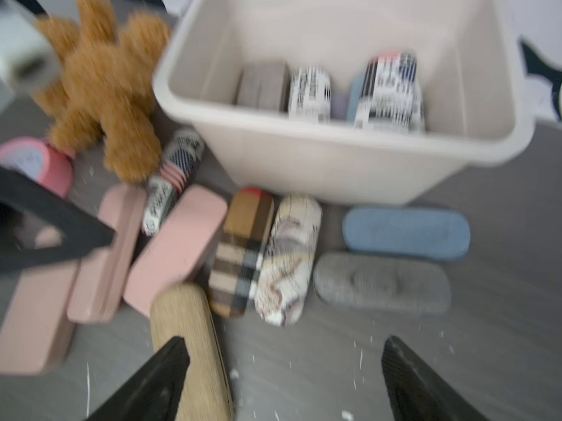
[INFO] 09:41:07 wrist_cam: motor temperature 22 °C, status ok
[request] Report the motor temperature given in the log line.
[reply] 22 °C
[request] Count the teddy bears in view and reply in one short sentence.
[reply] There is one teddy bear.
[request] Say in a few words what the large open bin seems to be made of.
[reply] Smooth, pale plastic
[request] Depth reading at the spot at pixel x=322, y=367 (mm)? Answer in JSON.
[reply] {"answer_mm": 280}
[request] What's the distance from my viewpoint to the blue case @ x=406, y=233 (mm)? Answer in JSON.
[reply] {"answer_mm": 285}
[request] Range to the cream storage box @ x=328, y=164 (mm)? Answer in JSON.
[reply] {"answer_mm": 253}
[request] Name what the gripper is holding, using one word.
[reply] Nothing
